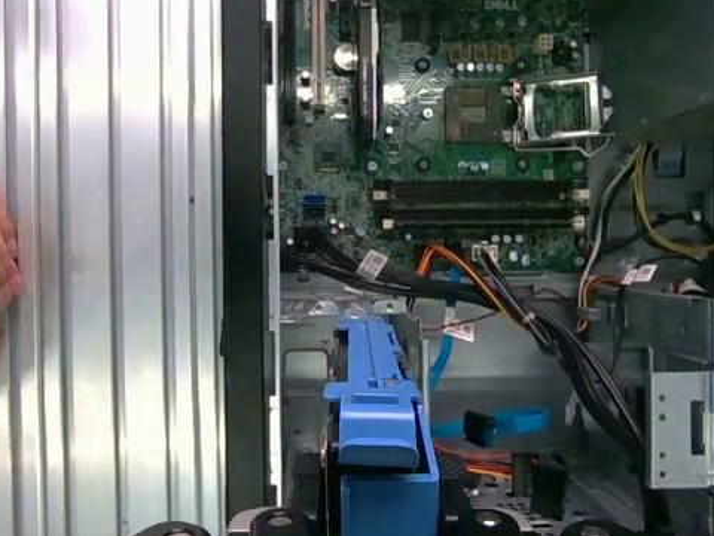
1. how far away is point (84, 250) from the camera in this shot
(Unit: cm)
Maybe 44.9 cm.
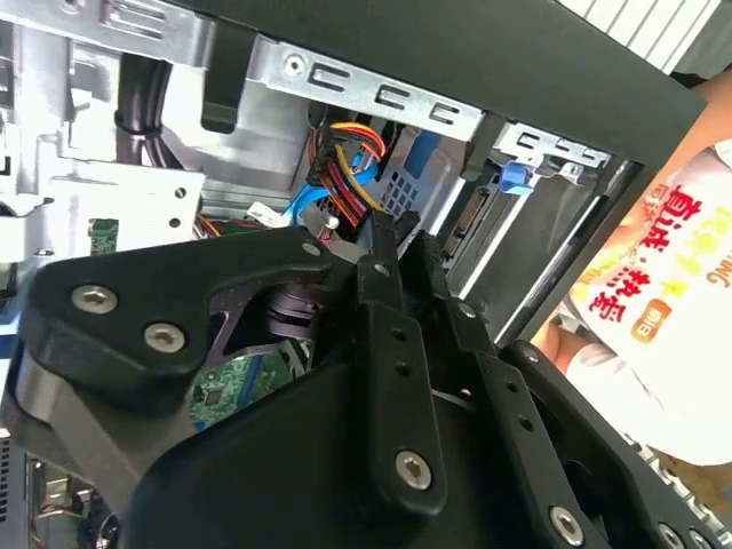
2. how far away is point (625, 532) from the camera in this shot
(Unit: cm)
Maybe 8.0 cm.
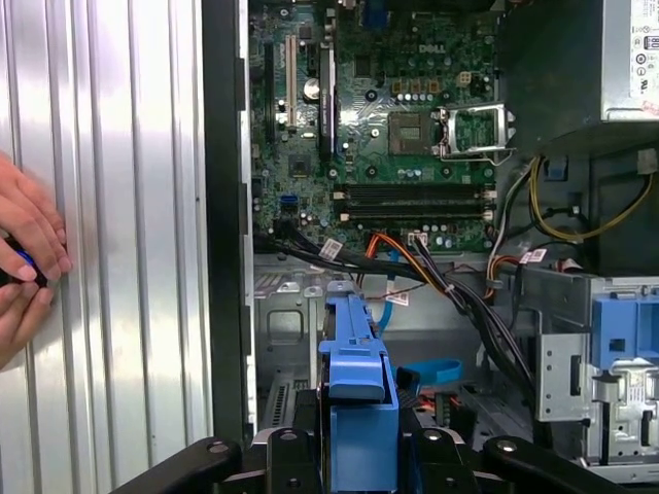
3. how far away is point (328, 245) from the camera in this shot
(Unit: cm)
Maybe 33.6 cm.
